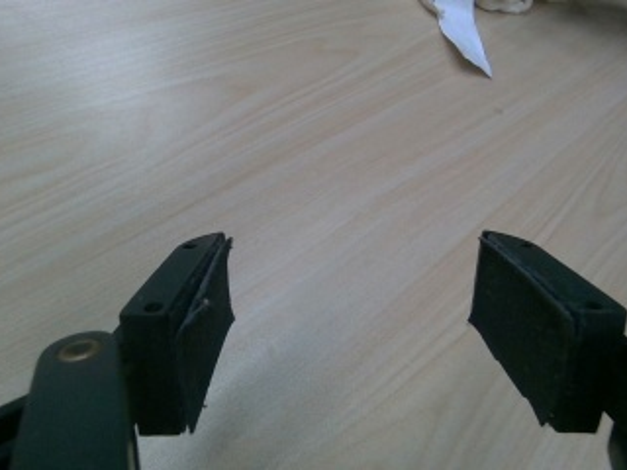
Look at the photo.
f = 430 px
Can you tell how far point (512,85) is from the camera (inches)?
Depth: 10.7 in.
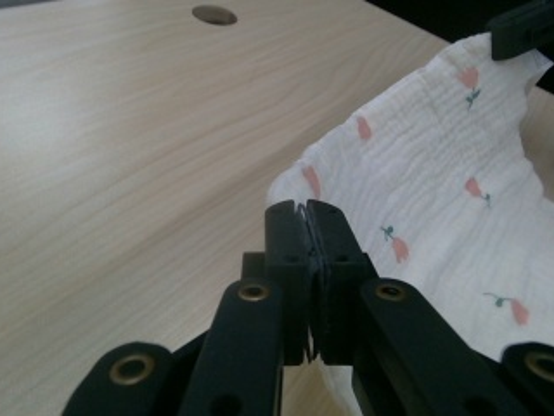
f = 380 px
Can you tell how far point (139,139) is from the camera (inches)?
Depth: 9.8 in.
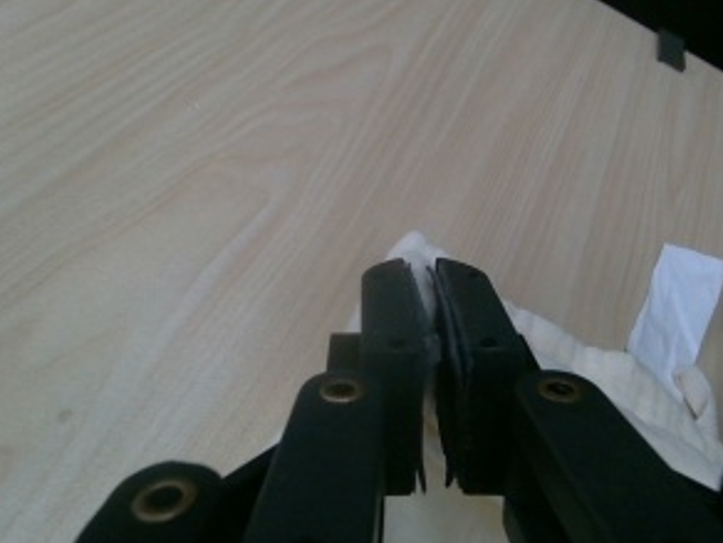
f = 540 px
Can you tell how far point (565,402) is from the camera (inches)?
Depth: 2.6 in.
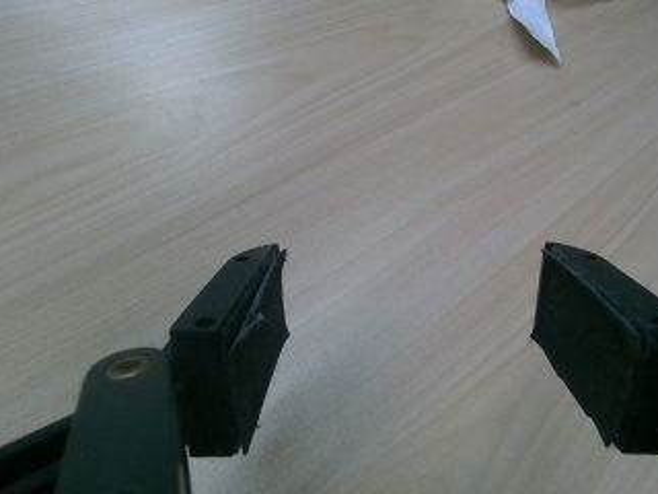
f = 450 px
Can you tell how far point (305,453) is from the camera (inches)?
Depth: 5.4 in.
